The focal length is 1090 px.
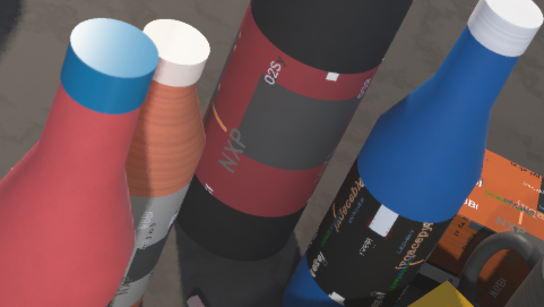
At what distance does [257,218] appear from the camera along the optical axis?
61.7 centimetres

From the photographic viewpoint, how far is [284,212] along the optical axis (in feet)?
2.034

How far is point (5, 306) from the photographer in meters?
0.425

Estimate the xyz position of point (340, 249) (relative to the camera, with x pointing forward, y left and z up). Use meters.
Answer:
(0.572, -0.036, -0.051)

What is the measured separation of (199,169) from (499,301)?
201 mm

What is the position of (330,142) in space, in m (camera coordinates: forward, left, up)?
(0.590, -0.032, 0.006)

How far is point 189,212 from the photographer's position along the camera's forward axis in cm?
63.5

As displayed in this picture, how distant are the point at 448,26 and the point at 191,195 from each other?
0.361 metres

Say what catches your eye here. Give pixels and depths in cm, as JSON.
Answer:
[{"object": "bottle", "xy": [49, 253], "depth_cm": 40.7}]

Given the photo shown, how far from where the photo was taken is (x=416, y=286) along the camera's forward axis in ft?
2.198

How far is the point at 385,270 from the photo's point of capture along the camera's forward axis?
56.6cm

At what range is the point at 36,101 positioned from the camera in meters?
0.681

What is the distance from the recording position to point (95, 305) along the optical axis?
17.04 inches

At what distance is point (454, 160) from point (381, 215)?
4.9 centimetres
